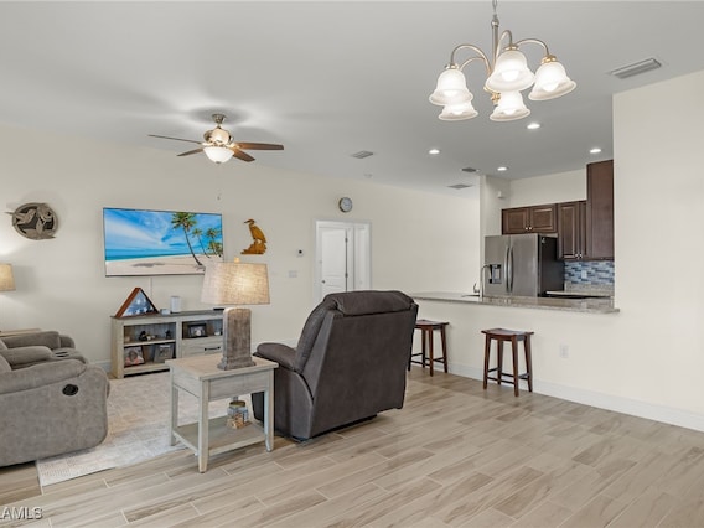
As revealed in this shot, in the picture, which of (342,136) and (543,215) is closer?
(342,136)

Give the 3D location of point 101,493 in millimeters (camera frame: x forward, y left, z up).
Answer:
(2432, 1359, -1245)

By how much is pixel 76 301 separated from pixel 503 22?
16.2ft

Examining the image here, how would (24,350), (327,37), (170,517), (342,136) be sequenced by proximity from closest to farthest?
(170,517) → (327,37) → (24,350) → (342,136)

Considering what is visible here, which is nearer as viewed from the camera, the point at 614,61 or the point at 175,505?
the point at 175,505

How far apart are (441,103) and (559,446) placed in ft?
7.89

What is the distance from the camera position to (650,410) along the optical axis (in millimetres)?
3599

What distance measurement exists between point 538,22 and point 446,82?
3.35ft

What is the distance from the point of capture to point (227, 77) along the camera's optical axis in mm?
3409

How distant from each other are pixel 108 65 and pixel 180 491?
286 centimetres

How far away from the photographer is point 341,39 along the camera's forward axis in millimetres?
2836

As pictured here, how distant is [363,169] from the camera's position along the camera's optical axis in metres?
6.65

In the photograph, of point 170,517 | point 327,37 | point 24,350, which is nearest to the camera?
point 170,517

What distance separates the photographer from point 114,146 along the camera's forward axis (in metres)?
5.20

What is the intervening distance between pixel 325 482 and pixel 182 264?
3.85 m

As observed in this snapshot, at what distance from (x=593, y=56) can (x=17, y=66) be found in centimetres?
405

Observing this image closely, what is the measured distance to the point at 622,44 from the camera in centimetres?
291

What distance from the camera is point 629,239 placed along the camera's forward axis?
3736mm

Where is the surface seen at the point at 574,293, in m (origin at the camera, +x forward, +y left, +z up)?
(6.37, -3.17, -0.41)

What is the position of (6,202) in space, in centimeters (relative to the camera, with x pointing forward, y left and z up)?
(458, 352, 63)

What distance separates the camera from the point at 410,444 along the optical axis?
10.2ft

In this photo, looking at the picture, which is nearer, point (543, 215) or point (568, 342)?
point (568, 342)

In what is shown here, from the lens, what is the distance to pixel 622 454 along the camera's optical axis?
292cm
